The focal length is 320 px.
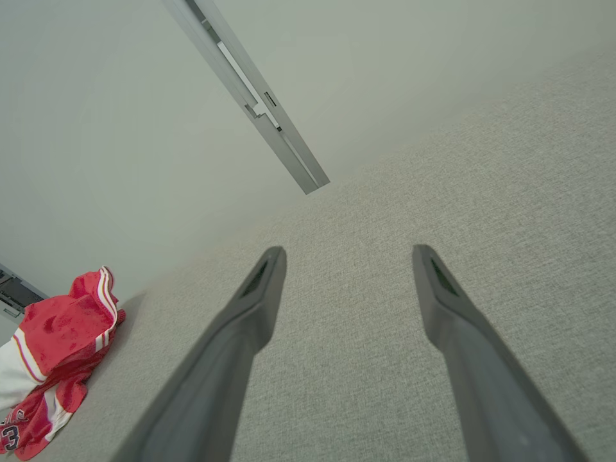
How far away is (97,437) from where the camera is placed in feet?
1.134

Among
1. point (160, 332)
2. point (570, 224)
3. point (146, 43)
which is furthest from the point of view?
point (146, 43)

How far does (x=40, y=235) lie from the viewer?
984 millimetres

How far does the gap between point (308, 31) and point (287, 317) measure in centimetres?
58.6

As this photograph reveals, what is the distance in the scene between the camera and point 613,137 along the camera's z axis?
0.754ft

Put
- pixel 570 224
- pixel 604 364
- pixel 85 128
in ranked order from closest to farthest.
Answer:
pixel 604 364 → pixel 570 224 → pixel 85 128

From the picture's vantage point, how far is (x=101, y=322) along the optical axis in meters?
0.493

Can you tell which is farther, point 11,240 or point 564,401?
point 11,240

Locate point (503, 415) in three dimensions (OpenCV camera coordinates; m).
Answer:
(0.037, 0.035, 0.056)

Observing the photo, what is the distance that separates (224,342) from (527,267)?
0.205 m

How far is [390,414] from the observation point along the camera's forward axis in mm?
187

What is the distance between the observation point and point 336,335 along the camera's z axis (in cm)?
24.9

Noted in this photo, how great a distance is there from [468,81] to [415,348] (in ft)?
2.172

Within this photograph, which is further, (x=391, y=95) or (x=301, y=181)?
(x=301, y=181)

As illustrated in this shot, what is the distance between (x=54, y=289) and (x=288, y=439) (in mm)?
1216

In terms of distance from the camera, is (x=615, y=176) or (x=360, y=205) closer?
(x=615, y=176)

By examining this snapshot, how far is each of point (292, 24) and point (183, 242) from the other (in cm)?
64.9

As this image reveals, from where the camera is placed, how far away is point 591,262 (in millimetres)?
175

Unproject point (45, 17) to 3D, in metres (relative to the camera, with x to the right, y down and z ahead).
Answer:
(-0.534, -0.435, 0.658)

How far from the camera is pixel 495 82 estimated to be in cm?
64.7

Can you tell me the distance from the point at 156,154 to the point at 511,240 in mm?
813

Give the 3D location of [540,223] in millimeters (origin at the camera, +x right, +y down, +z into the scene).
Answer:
(168, -5, 213)

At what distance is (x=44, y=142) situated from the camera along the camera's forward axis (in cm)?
81.6
